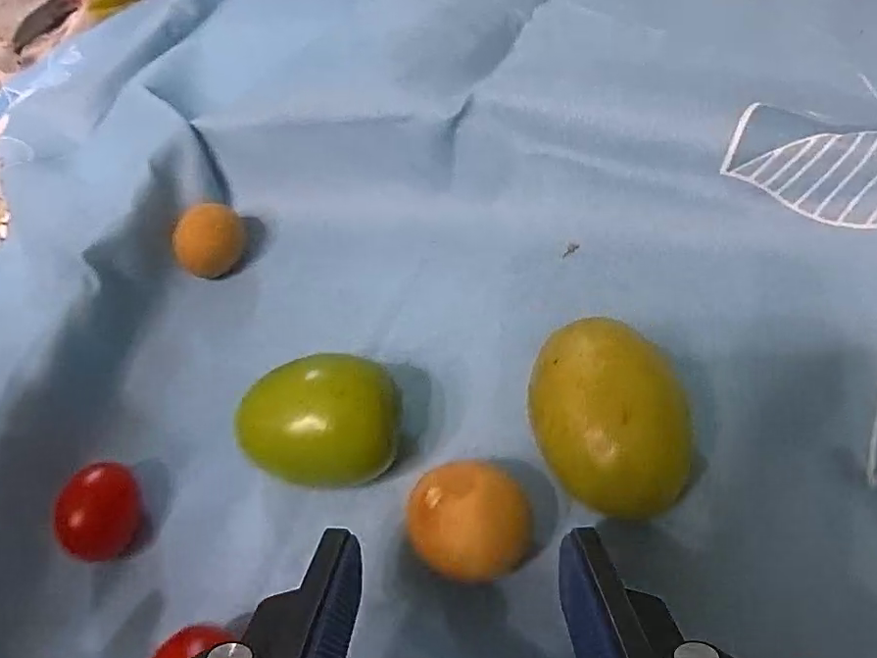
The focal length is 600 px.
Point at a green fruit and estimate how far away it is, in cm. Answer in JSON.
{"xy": [606, 399], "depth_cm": 11.9}
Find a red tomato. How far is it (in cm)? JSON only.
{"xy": [99, 501], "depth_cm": 14.2}
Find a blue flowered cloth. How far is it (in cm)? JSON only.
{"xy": [508, 63], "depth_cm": 20.2}
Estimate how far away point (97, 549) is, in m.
0.142
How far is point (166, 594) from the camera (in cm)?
14.5
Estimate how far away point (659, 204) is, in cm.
16.8
